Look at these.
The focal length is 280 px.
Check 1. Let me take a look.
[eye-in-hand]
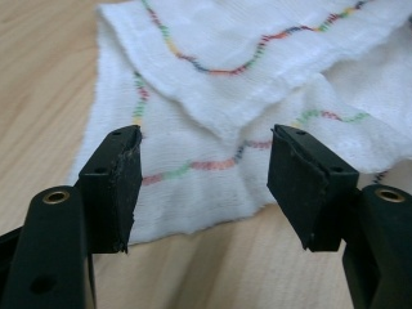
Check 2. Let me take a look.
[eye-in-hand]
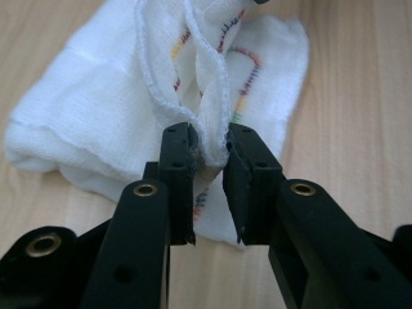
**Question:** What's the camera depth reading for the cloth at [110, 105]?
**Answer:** 0.121 m.

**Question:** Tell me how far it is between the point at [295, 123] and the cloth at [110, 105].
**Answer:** 0.100 m.

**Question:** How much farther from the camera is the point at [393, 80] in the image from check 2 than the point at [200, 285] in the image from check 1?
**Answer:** 0.054 m.

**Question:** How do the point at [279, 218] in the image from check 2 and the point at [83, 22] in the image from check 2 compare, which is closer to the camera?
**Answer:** The point at [279, 218] in the image from check 2.

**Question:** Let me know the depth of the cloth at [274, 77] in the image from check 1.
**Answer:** 0.160 m.

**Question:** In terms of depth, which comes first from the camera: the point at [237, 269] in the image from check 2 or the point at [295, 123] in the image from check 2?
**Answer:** The point at [237, 269] in the image from check 2.

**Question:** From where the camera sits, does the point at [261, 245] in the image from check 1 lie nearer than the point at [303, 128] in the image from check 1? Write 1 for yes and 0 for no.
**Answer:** 1

